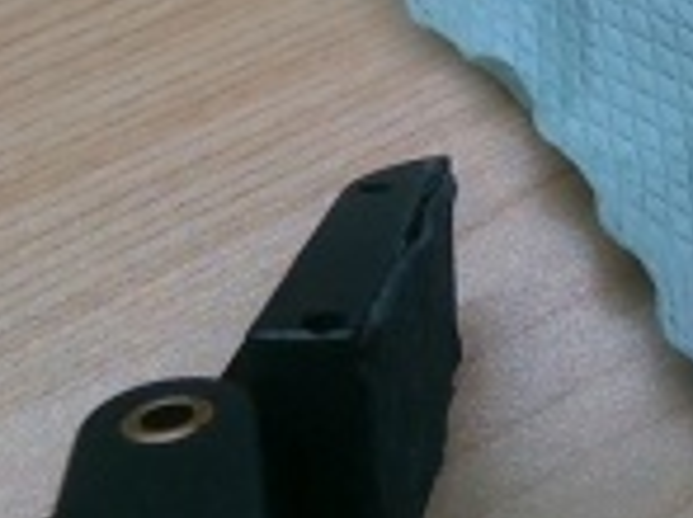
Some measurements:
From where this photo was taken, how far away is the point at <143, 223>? Roughly 12.6 cm.
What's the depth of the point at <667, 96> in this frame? Estimated at 10.5 cm.
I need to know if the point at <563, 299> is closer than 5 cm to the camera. No
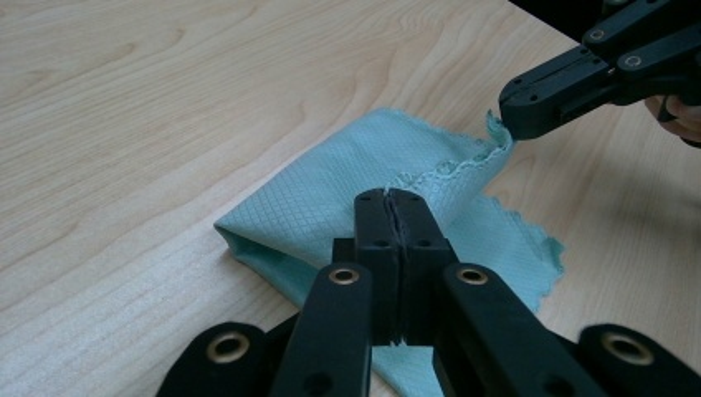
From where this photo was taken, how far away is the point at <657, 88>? Roughly 13.6 cm.
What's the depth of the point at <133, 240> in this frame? Estimated at 15.1 cm.
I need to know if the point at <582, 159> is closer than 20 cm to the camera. No
